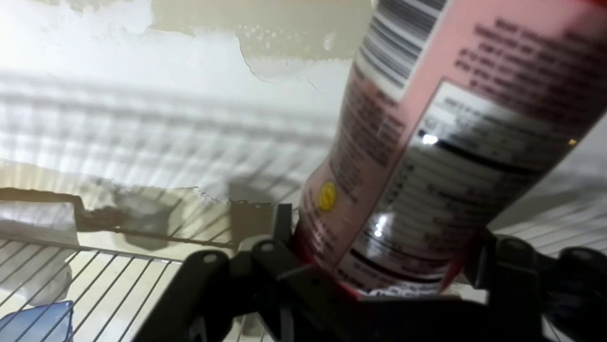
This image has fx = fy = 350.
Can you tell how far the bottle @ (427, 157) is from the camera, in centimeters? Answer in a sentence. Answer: The distance from the camera to the bottle @ (427, 157) is 9.2 cm.
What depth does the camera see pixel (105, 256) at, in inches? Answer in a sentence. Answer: The range from the camera to pixel (105, 256) is 19.3 in.
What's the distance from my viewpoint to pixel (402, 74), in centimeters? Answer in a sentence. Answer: From the lens, pixel (402, 74) is about 8.7 cm away.
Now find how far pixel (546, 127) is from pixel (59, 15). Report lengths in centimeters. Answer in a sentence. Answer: As the crow flies, pixel (59, 15) to pixel (546, 127) is 46.4 cm.
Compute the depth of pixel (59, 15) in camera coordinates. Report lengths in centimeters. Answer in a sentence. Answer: The depth of pixel (59, 15) is 37.5 cm.
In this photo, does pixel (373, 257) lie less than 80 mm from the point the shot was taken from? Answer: nope
